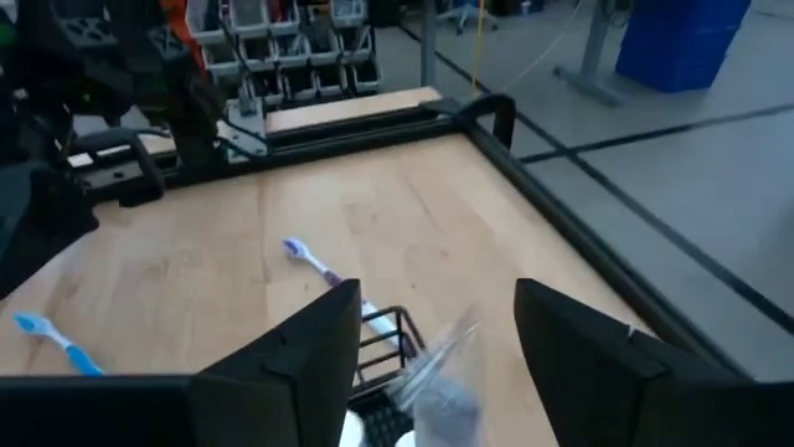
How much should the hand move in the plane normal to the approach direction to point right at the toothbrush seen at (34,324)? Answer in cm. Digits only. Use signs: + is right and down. -31.9, 14.0
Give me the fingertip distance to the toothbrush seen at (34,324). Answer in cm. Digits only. 39.5
